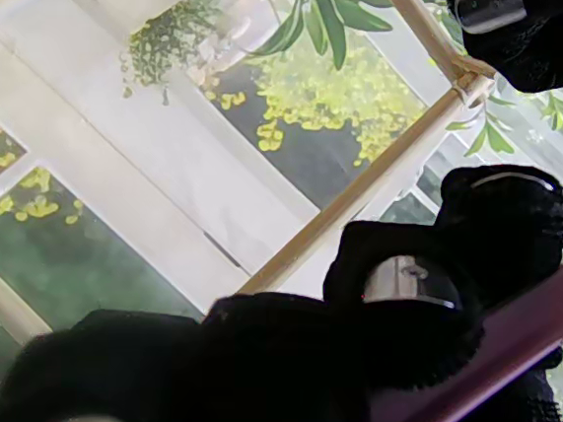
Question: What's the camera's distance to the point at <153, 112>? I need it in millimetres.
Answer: 467

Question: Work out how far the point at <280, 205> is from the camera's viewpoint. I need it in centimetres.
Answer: 47.7

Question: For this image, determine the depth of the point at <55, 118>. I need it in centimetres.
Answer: 44.9

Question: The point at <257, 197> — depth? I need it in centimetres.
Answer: 47.4

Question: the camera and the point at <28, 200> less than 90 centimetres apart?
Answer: yep

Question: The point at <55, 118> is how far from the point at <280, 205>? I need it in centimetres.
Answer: 18.6

